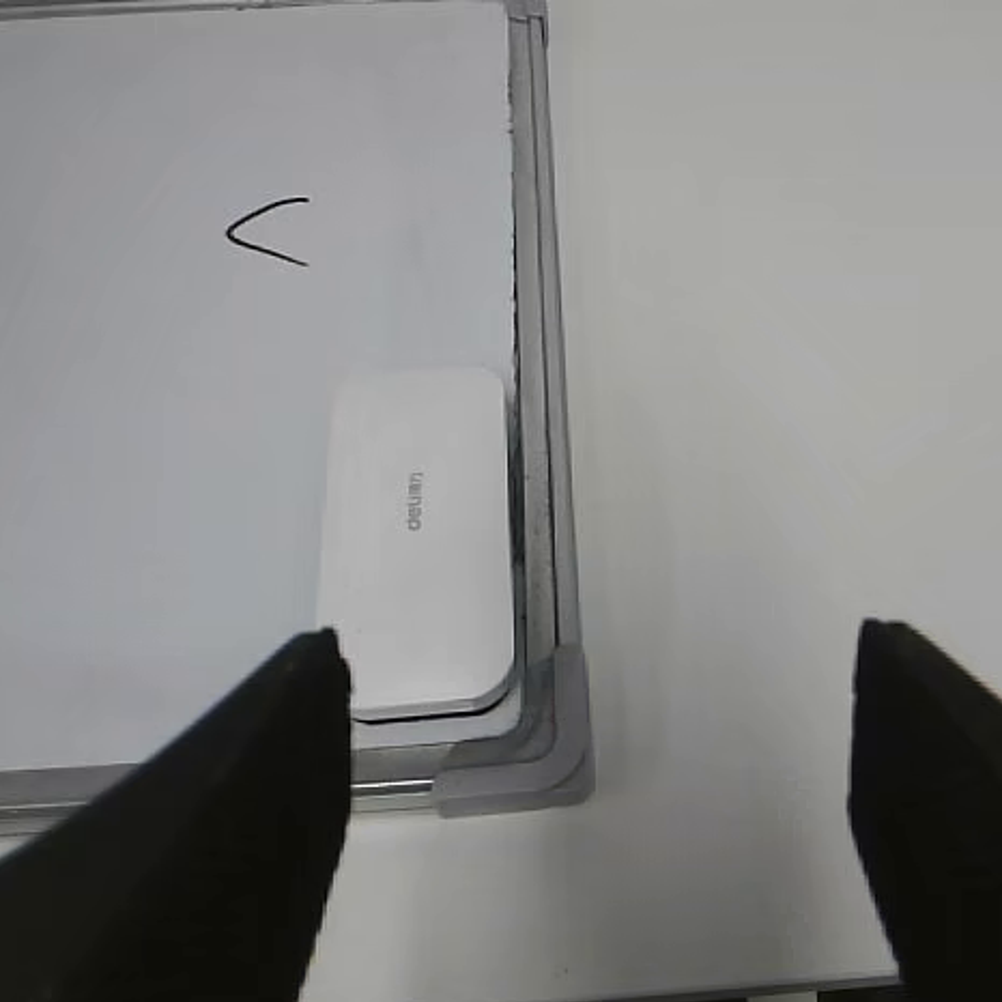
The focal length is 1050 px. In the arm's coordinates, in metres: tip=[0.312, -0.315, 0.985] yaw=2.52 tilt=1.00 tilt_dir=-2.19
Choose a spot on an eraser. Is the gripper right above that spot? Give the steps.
Eraser: pixel (420, 538)
Where the gripper would land: (586, 977)
Error right in the image ~ -0.053 m
Error up in the image ~ 0.128 m
Image right, in the arm's axes = (cos(yaw), sin(yaw)) = (cos(2.52), sin(2.52)) = (-0.813, 0.582)
Image up, in the arm's axes = (-sin(yaw), cos(yaw)) = (-0.582, -0.813)
Move = error right * image right + error up * image up = -0.053 * (-0.813, 0.582) + 0.128 * (-0.582, -0.813) = (-0.031, -0.135) m
New position = tip + move = (0.312, -0.315) + (-0.031, -0.135) = (0.281, -0.450) m
Distance to move = sqrt((-0.031)**2 + (-0.135)**2) = 0.139 m
Lined up (within 0.02 m)? 0.139 >= 0.02, so no
